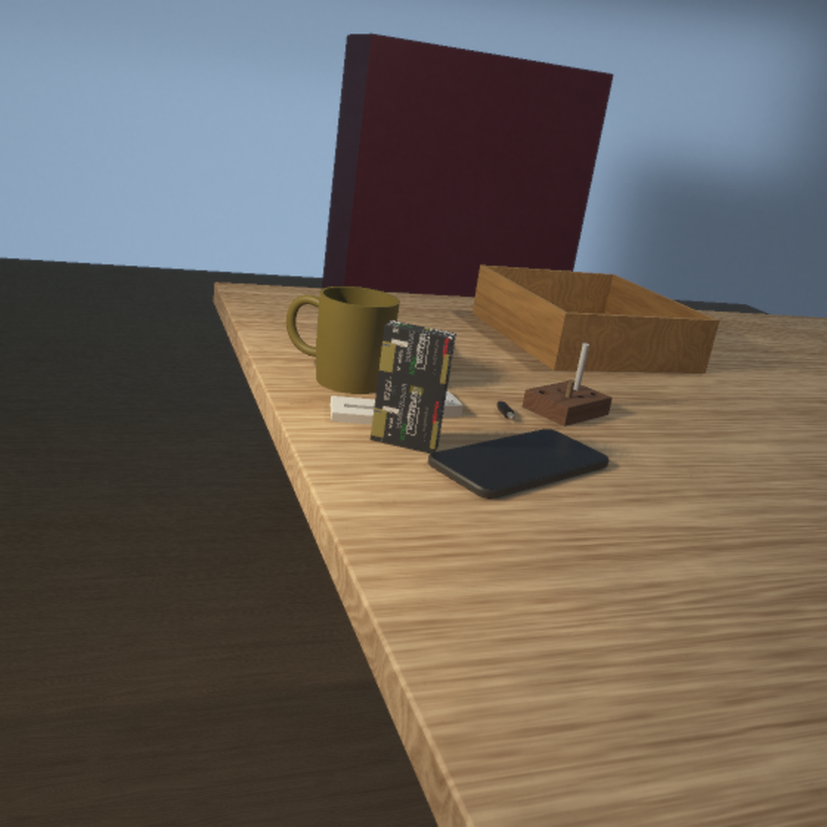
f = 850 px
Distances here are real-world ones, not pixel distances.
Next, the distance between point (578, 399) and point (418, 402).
21.3 cm

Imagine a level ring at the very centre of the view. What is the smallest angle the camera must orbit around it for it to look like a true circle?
69 degrees

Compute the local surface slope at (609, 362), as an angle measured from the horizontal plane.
90 degrees

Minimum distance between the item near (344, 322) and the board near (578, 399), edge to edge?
13.8 cm

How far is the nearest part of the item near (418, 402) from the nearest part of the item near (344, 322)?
9.2 cm

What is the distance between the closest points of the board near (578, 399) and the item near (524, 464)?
3.7 cm

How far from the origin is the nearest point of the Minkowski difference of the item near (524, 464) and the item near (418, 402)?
0.8 cm

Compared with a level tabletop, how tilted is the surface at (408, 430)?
90 degrees

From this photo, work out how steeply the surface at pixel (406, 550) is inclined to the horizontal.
0 degrees

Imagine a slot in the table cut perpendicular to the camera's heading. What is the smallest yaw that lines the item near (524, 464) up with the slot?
40 degrees

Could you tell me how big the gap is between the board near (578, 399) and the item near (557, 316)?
9.2 cm

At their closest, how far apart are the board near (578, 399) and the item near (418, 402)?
15.5 cm

